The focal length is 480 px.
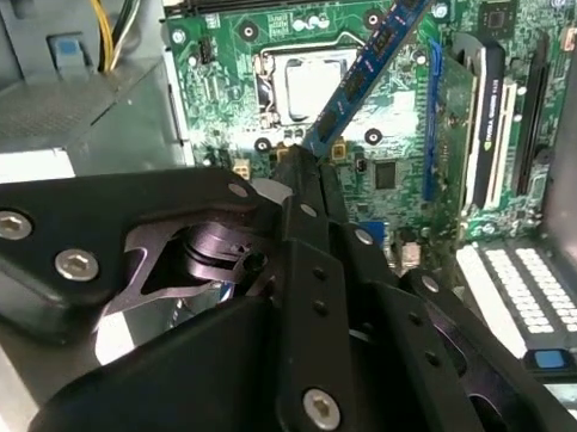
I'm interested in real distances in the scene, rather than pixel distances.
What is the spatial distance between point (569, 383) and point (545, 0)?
210 millimetres

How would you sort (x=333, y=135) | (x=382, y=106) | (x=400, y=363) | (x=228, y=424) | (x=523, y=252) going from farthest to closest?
(x=523, y=252), (x=382, y=106), (x=333, y=135), (x=400, y=363), (x=228, y=424)

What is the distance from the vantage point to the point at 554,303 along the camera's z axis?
0.975ft

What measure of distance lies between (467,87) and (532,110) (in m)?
0.090

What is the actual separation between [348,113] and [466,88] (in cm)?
9.6

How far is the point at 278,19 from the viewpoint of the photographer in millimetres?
281

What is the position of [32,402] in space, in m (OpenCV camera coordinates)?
(-0.035, 0.026, 0.064)

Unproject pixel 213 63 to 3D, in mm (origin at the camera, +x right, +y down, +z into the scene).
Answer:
(-48, -96, 296)

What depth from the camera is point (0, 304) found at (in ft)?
0.229

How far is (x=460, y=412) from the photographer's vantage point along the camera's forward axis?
7.8cm

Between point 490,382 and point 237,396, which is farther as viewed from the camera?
point 490,382

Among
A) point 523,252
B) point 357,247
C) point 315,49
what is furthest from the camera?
point 523,252

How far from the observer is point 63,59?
0.305 metres

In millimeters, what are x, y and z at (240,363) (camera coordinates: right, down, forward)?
(-8, 23, 75)

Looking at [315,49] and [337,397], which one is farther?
[315,49]

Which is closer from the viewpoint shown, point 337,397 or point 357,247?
point 337,397

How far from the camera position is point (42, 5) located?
28.8cm

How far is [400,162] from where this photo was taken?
329mm

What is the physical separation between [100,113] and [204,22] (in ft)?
0.354

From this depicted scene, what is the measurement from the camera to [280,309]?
0.083m

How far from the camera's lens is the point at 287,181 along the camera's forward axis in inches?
5.96

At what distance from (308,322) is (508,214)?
0.310 meters

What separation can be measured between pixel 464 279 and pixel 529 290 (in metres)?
0.040
